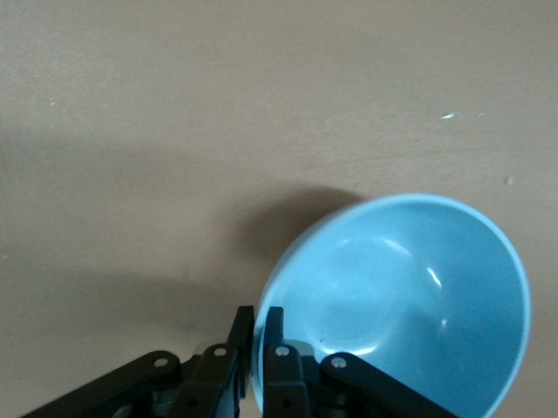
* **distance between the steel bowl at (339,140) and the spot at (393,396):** no steel bowl in this image
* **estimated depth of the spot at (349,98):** 6.9 inches
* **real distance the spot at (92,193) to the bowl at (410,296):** 6.8 inches
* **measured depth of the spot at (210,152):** 6.7 inches
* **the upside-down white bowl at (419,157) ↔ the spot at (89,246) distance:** no upside-down white bowl visible
